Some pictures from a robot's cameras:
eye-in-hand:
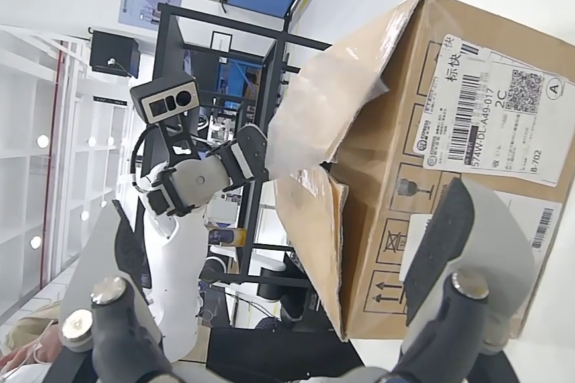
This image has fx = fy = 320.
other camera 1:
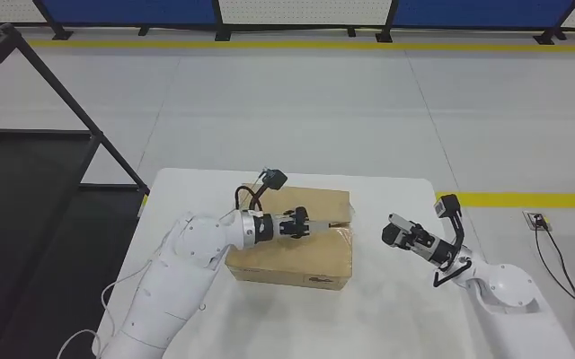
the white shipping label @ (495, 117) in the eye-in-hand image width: 0.083 metres
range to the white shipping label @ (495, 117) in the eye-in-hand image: 0.219 metres
